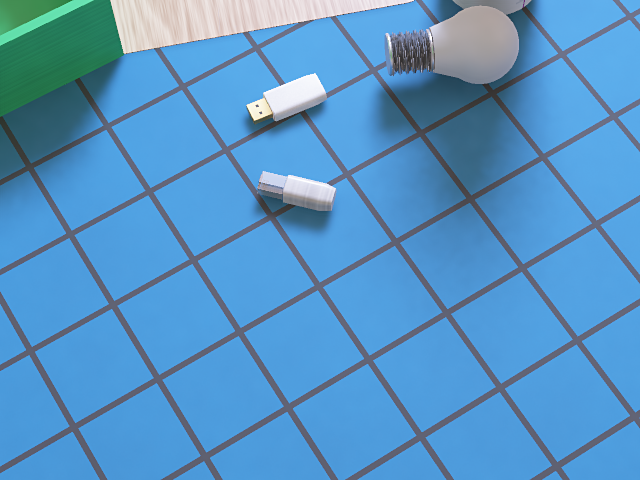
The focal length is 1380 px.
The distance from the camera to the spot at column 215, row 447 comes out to 73 cm.
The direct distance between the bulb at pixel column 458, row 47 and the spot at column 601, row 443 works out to 24 cm.
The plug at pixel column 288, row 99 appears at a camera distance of 81 cm.
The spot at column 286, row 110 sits 80 cm from the camera.
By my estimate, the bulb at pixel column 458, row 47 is 79 cm from the camera.
